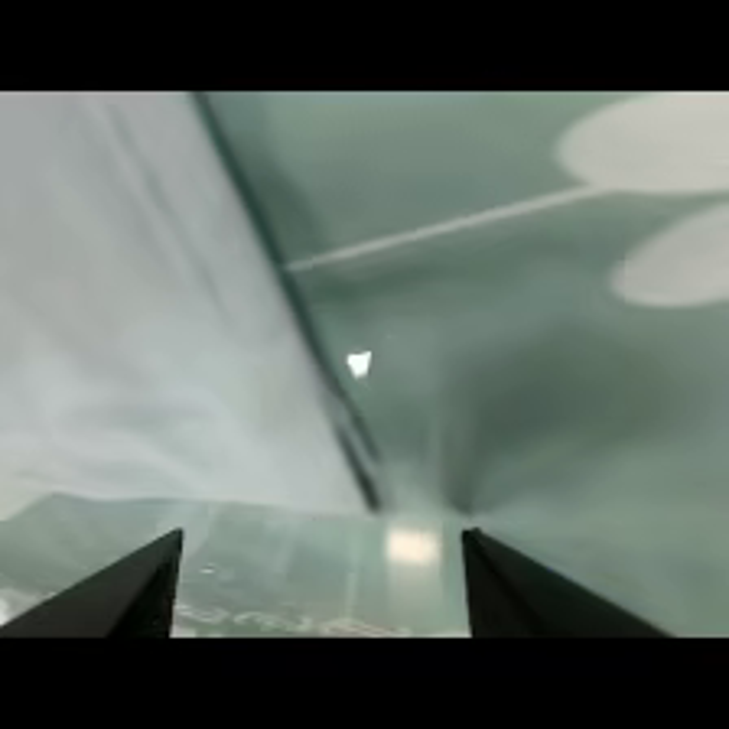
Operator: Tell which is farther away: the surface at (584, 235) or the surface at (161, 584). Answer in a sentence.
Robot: That would be the surface at (161, 584).
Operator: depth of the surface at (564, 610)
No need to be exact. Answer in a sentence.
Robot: I'd say 143 millimeters.
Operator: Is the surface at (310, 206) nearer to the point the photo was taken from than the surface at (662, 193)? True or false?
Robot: false
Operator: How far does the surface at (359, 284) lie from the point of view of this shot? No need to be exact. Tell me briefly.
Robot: Looks like 152 millimeters.
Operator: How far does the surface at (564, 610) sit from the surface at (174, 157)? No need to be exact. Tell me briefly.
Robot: About 116 millimeters apart.
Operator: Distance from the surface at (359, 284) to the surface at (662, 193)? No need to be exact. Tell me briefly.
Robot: About 58 millimeters apart.
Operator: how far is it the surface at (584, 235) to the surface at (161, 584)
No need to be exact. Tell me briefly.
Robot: Around 117 millimeters.
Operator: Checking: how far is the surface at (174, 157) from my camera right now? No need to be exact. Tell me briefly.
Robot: Roughly 148 millimeters from the viewpoint.
